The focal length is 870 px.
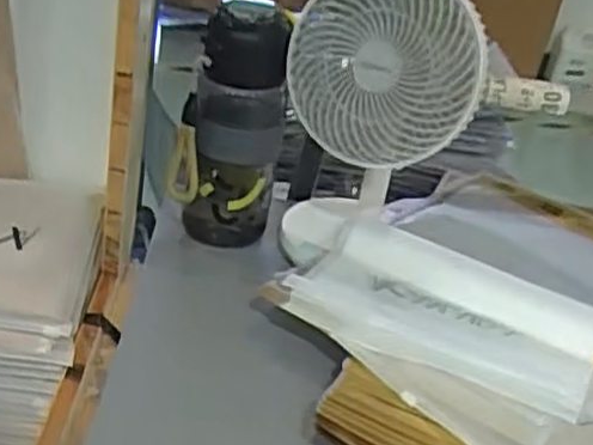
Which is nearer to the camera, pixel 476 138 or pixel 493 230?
pixel 493 230

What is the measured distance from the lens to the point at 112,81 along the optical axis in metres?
0.652

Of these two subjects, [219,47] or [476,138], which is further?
[476,138]

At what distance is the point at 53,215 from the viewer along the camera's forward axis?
26.98 inches

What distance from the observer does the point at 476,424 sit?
0.595 m

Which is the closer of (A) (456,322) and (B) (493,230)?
(A) (456,322)

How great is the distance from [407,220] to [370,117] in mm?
158

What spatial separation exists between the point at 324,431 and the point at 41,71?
1.200 feet

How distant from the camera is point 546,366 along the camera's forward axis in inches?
25.97

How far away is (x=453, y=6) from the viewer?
694 millimetres

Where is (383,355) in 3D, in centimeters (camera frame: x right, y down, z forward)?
(6.4, 9.8, 63.9)

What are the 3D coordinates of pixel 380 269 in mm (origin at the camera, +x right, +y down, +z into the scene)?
(72, 41, 748)

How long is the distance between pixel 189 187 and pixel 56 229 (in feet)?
0.458

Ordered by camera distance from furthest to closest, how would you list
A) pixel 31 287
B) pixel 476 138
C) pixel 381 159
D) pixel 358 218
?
pixel 476 138, pixel 358 218, pixel 381 159, pixel 31 287

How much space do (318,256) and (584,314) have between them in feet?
0.740

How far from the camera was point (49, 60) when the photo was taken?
68.5 cm

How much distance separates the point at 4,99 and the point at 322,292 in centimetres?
30.4

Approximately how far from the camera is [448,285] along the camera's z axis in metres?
0.738

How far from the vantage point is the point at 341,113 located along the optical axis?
72.0cm

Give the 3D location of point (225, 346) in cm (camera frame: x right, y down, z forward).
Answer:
(-5.9, 10.3, 71.4)

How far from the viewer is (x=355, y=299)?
2.283ft

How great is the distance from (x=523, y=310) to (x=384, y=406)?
0.181 metres

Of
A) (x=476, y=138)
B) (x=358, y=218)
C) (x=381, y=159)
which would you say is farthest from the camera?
(x=476, y=138)
